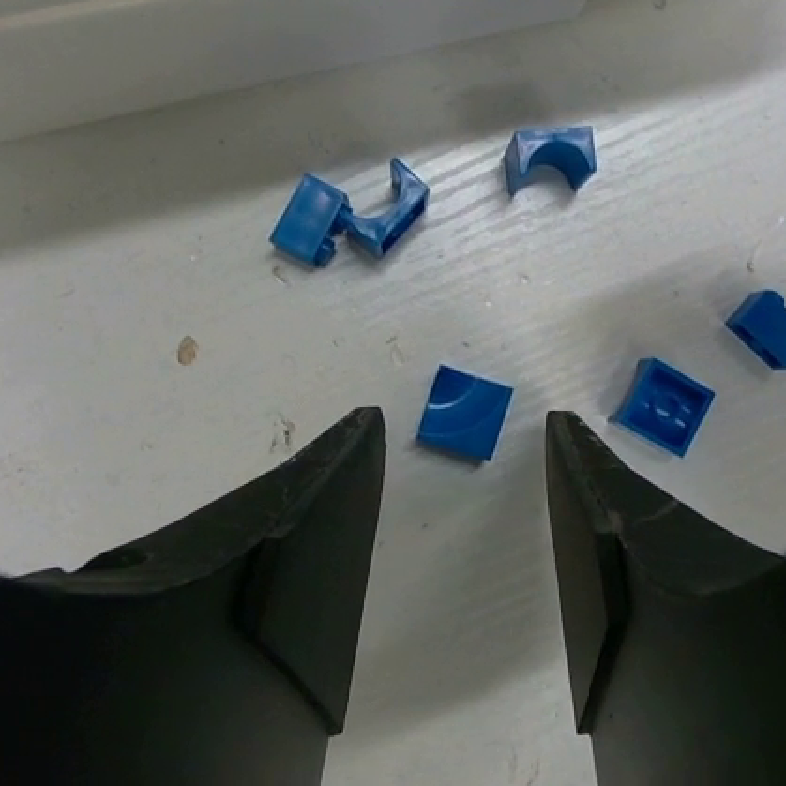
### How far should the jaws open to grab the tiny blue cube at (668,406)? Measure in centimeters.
1.7 centimeters

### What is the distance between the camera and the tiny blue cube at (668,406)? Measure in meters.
0.157 meters

